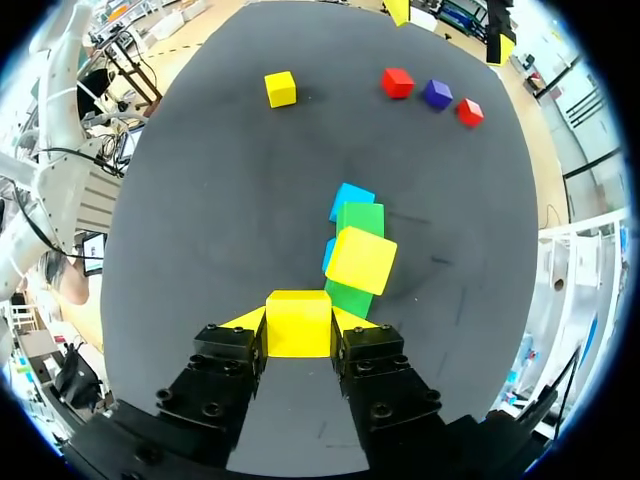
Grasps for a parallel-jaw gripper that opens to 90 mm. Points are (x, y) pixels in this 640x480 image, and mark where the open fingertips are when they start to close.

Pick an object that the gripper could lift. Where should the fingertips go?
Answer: [[259, 99], [302, 89]]

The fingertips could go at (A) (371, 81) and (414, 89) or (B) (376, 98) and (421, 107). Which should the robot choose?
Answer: A

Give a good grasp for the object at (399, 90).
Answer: [[373, 90], [416, 87]]

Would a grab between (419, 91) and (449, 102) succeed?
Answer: Yes

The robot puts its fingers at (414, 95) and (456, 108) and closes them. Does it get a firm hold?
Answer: Yes

